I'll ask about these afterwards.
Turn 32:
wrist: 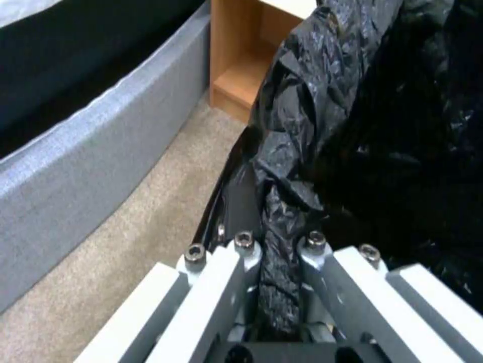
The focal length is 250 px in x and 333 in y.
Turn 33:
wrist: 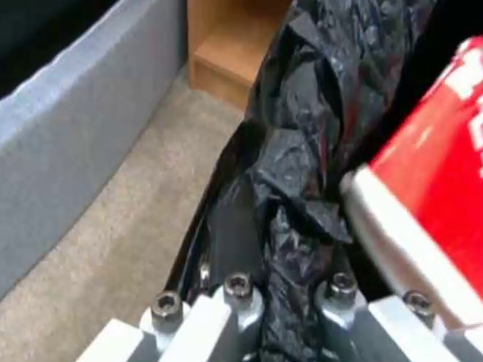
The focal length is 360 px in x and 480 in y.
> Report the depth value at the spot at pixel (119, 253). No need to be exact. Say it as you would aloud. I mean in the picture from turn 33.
fifty-five centimetres
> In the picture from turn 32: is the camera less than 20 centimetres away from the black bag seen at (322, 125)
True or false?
true
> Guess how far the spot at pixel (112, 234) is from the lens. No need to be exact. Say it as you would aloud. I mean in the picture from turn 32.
fifty-three centimetres
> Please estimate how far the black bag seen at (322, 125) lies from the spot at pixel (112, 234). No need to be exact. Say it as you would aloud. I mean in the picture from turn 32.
fifty-one centimetres
